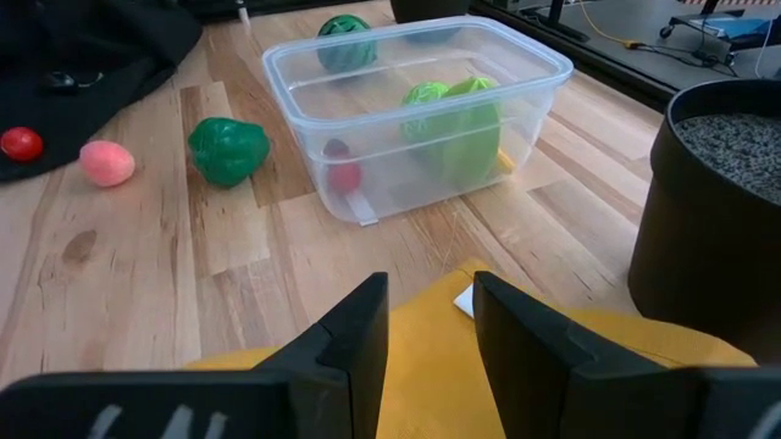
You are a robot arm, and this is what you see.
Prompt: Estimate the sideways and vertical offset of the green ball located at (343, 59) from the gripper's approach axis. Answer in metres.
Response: You'd move 0.049 m left and 0.064 m up.

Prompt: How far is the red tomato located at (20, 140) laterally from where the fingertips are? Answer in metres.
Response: Close to 0.294 m left.

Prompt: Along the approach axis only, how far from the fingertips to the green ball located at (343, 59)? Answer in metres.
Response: 0.217 m from the fingertips.

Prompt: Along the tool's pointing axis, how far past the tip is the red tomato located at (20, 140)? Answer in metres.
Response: The red tomato located at (20, 140): 0.206 m.

